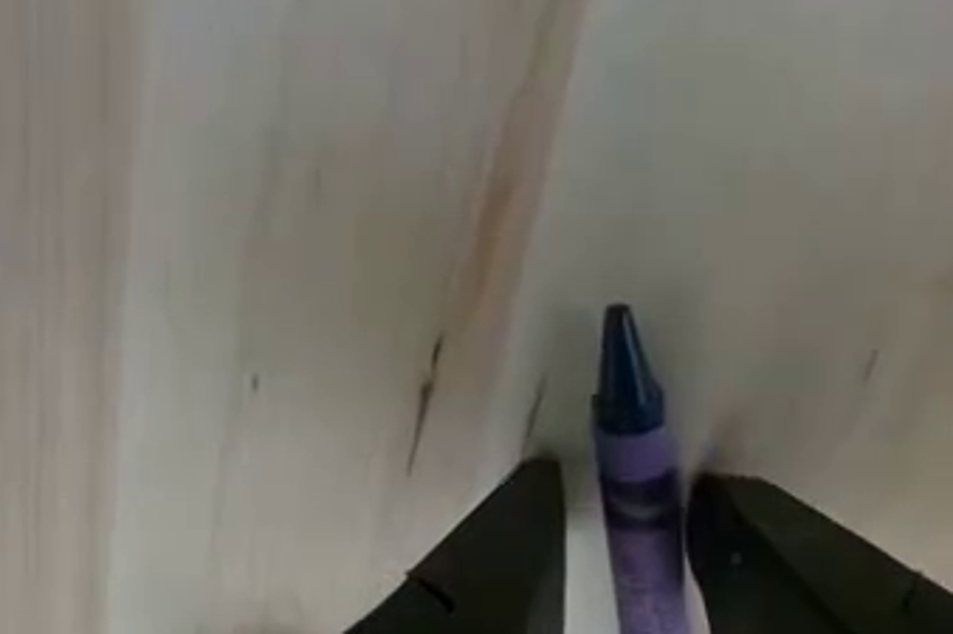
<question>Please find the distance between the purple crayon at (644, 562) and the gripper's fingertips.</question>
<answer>1.0cm</answer>
